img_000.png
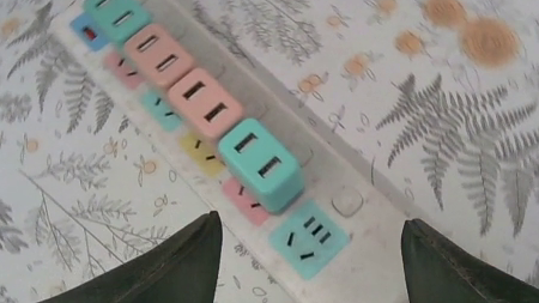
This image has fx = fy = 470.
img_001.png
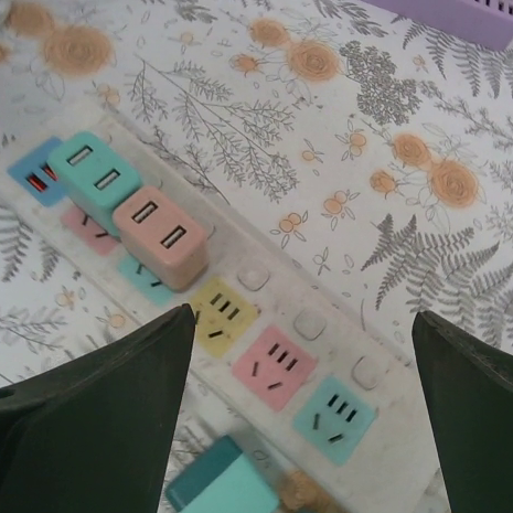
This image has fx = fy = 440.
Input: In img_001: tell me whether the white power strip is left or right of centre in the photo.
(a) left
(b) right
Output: (b)
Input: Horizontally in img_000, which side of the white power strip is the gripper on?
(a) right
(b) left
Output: (b)
